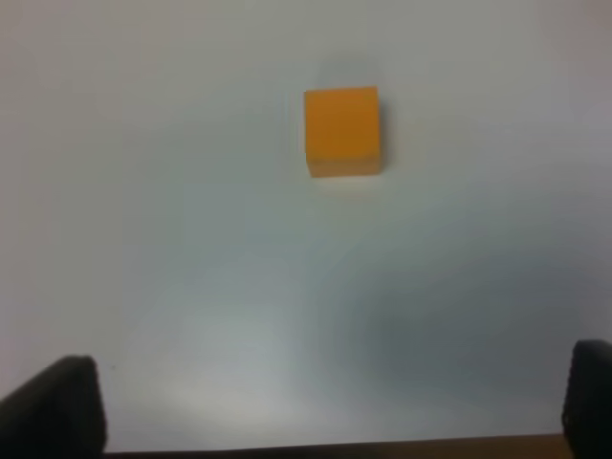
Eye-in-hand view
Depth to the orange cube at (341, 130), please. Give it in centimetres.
Roughly 30.7 centimetres from the viewpoint.
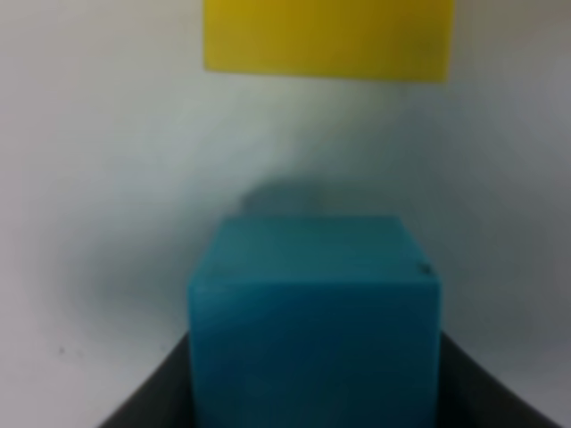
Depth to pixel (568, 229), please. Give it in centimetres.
Roughly 13.3 centimetres from the viewpoint.
